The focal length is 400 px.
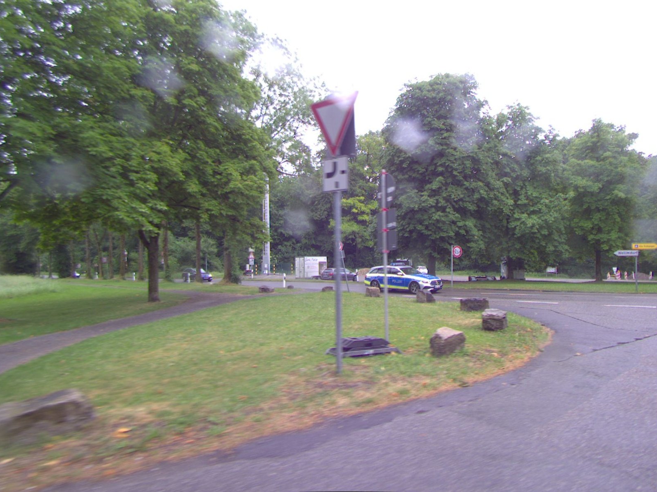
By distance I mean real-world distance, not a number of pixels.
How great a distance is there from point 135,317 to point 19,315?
3.94 m

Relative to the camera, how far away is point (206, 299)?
752 inches

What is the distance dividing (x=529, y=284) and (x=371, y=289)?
37.7 ft

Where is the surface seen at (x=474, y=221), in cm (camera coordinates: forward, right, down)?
(3021, 1113, -181)

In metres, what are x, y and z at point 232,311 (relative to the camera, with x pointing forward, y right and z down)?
(13.33, -3.10, 2.05)

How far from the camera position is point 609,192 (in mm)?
28634

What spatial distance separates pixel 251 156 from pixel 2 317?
12391 millimetres

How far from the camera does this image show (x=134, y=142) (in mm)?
15594

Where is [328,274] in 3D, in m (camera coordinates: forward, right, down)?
(39.98, 0.08, 2.73)

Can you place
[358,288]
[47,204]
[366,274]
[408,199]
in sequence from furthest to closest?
[408,199]
[366,274]
[358,288]
[47,204]

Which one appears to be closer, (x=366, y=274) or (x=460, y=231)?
(x=366, y=274)

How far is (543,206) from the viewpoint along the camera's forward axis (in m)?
29.2

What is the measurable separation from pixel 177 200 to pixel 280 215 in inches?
2189

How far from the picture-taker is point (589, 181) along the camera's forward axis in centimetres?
3012

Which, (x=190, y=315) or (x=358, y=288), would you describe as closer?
(x=190, y=315)

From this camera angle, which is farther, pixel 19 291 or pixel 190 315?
pixel 19 291

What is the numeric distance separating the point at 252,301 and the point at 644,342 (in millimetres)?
13122

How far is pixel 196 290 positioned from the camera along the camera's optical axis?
83.4 feet

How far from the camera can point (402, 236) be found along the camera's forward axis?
99.9ft

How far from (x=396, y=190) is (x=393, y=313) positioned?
19.5 m

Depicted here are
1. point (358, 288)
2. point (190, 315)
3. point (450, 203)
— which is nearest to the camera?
point (190, 315)

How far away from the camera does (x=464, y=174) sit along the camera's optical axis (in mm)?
29073

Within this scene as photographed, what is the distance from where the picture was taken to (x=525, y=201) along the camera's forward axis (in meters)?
36.5
